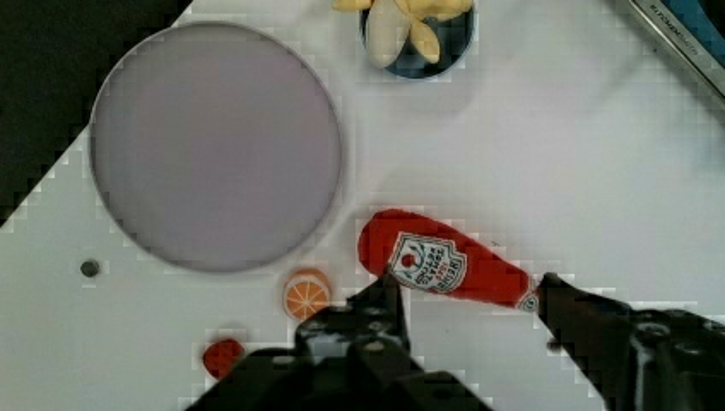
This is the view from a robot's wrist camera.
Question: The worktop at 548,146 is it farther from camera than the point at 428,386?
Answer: yes

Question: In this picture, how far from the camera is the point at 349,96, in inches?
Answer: It's about 21.6in away.

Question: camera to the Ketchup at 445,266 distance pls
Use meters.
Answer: Around 0.492m.

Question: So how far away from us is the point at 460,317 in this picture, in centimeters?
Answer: 54.1cm, roughly.

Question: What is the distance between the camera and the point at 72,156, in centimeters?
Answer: 54.4cm from the camera.

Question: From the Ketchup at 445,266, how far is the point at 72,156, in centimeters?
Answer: That's roughly 39.4cm.

